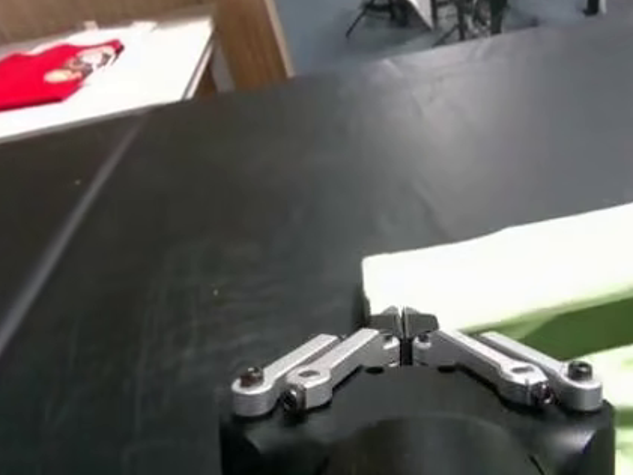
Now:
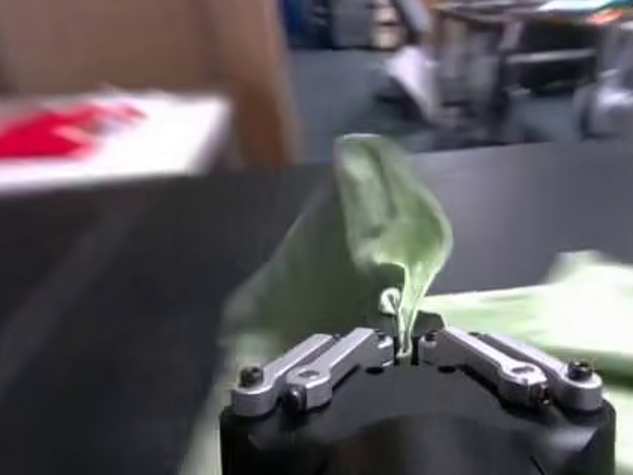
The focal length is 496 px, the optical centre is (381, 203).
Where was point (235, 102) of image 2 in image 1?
[217, 25]
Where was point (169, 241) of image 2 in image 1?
[166, 173]
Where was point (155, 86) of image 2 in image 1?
[137, 18]
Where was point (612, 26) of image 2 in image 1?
out of view
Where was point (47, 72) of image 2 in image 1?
[16, 17]
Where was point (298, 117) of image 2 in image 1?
[289, 38]
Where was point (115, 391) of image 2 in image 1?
[132, 325]
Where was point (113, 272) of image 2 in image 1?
[115, 211]
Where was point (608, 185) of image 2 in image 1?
[622, 60]
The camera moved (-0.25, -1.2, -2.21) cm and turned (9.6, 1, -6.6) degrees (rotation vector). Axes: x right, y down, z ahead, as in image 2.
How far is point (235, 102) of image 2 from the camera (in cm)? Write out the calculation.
Same point in image 1: (217, 25)
Lens distortion: small
Corrected for the turn = (217, 25) rotated by (-9.6, -1, 6.6) degrees = (231, 96)
Disparity in y = 96 - 102 = -6 px, too small to triangulate
Depth ~ 119.5 cm
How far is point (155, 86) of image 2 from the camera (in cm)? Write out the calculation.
Same point in image 1: (137, 18)
Lens distortion: small
Corrected for the turn = (137, 18) rotated by (-9.6, -1, 6.6) degrees = (156, 81)
Disparity in y = 81 - 86 = -5 px, too small to triangulate
Depth ~ 133.7 cm
